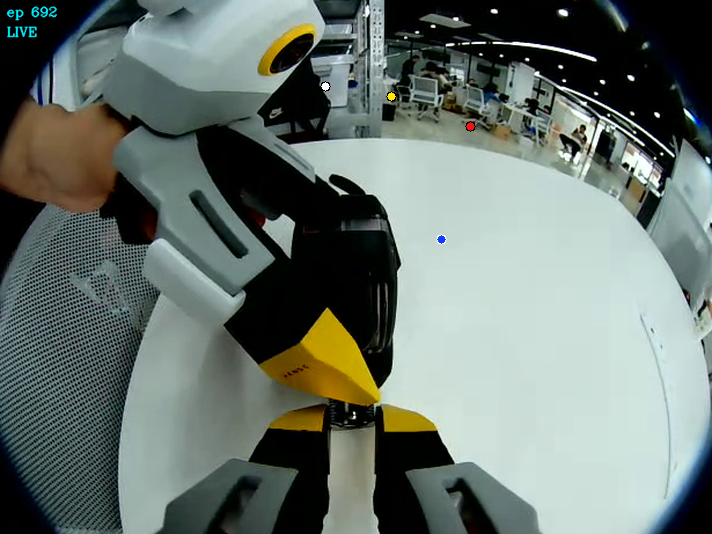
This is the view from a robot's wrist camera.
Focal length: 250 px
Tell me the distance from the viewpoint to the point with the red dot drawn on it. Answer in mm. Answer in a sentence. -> Seen from the camera, the point with the red dot drawn on it lies at a depth of 3546 millimeters.
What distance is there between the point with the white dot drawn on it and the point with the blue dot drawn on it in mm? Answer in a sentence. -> Taking depth into account, the point with the white dot drawn on it and the point with the blue dot drawn on it are 1008 millimeters apart.
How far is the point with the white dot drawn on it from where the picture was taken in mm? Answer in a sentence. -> From where the picture was taken, the point with the white dot drawn on it is about 853 millimeters away.
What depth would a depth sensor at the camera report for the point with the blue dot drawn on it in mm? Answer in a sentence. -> The point with the blue dot drawn on it sits 232 millimeters from the camera.
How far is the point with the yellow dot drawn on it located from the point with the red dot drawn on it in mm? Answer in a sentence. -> The point with the red dot drawn on it lies at a distance from the point with the yellow dot drawn on it of about 1572 millimeters.
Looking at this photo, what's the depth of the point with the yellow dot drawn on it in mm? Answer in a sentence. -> The point with the yellow dot drawn on it appears at a camera distance of 3855 millimeters.
